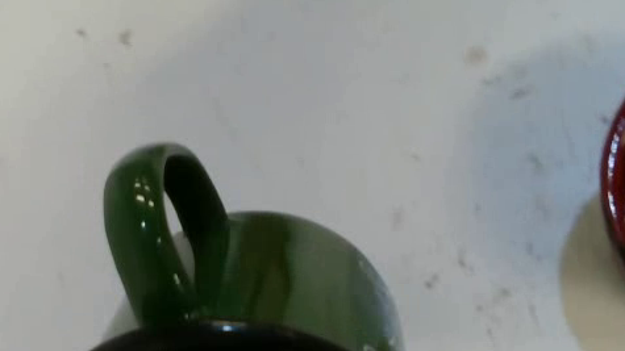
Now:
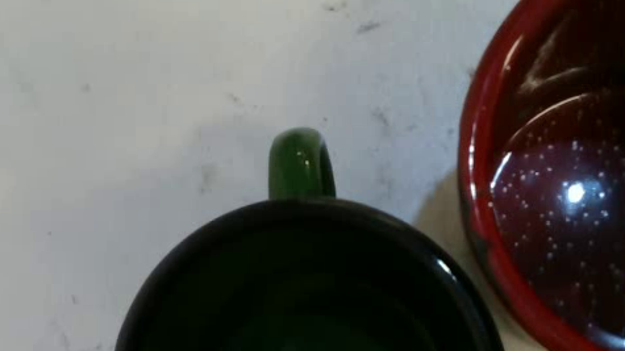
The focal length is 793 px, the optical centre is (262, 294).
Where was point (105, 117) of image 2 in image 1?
[318, 179]
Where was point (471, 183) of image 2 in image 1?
[611, 204]
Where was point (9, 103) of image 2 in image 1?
[246, 175]
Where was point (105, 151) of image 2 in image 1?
[319, 204]
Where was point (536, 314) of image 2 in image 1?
out of view
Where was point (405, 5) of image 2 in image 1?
[547, 74]
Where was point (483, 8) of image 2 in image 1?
[610, 70]
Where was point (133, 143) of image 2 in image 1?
[340, 196]
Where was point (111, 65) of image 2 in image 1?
[320, 140]
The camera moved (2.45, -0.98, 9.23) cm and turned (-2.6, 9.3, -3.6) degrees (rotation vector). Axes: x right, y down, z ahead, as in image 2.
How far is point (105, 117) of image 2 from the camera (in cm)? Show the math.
Same point in image 1: (318, 179)
Lens distortion: small
With the camera's turn undone = (318, 179) rotated by (2.6, -9.3, 3.6) degrees = (197, 142)
Parallax in x = 197 - 105 = 92 px
Pixels from centre = 197 - 262 = -65 px
Depth = (focal length * move right - pixels from centre * move ahead) / parallax = (793 * 2.45 - (-65) * 9.23) / 92 = (1942.85 - (-599.95)) / 92 = 2542.8 / 92 = 27.6 cm
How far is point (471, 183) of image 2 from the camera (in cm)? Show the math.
Same point in image 1: (611, 204)
Lens distortion: small
With the camera's turn undone = (611, 204) rotated by (2.6, -9.3, 3.6) degrees = (474, 190)
Parallax in y = 190 - 183 = 7 px, too small to triangulate
Estimated depth ≈ 16.2 cm
